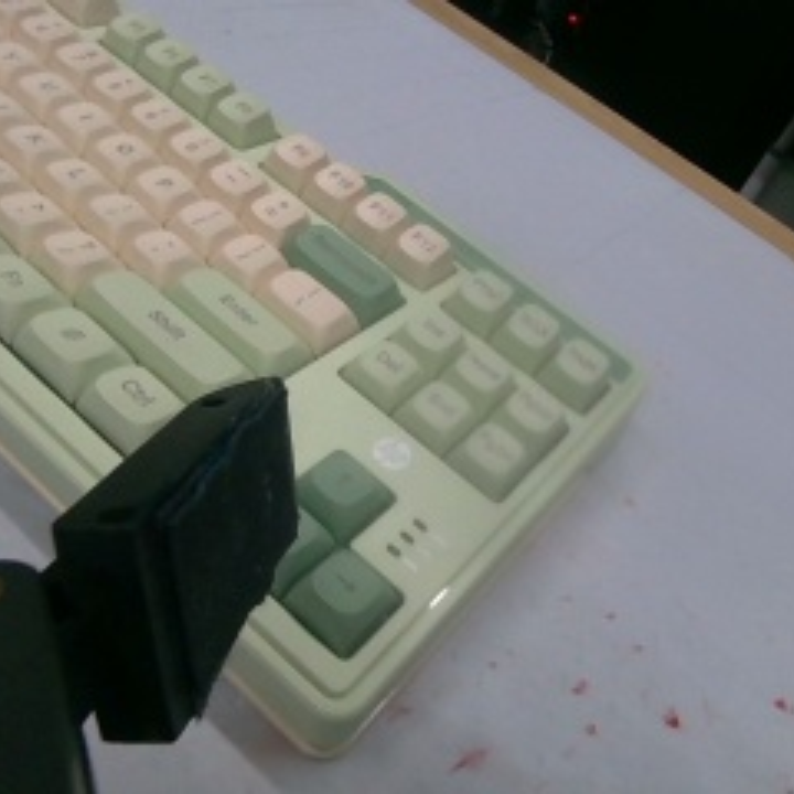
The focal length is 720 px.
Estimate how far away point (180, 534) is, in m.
0.067
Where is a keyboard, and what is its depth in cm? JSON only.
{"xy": [114, 246], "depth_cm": 20.0}
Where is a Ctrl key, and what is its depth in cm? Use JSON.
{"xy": [127, 405], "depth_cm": 16.4}
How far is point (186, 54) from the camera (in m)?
0.259
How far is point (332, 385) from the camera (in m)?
0.196
